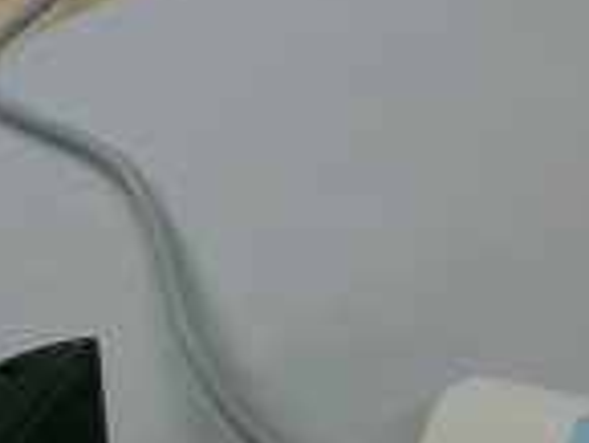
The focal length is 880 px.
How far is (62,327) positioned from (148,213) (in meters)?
0.05

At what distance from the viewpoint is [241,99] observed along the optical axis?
13.66 inches

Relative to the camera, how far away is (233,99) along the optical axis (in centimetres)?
34.8

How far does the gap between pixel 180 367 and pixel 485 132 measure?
0.13 m

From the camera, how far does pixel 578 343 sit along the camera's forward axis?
24.5 centimetres

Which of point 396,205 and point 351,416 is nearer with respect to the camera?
point 351,416

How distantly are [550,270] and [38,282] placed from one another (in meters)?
0.17

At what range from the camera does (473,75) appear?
33.3 centimetres

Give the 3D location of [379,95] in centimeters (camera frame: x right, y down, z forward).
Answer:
(3.2, -4.6, 33.4)

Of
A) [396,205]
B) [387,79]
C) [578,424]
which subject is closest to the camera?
[578,424]

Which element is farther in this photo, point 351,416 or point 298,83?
point 298,83

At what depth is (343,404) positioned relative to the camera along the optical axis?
0.809 ft

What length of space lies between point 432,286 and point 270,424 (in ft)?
0.22

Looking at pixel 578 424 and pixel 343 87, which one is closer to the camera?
pixel 578 424

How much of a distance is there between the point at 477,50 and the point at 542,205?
0.08m

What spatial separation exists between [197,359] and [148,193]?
88mm

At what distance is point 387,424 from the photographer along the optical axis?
23.9cm

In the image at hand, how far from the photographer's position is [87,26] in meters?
0.40

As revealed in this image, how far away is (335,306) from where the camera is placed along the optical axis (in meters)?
0.27

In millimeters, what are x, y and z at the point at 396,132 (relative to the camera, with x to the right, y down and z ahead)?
(37, -31, 319)

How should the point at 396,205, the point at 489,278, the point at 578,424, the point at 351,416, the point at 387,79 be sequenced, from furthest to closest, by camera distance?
the point at 387,79, the point at 396,205, the point at 489,278, the point at 351,416, the point at 578,424

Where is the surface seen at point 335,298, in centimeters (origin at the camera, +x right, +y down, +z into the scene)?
(1.3, 2.4, 27.3)

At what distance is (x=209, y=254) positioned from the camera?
0.971ft
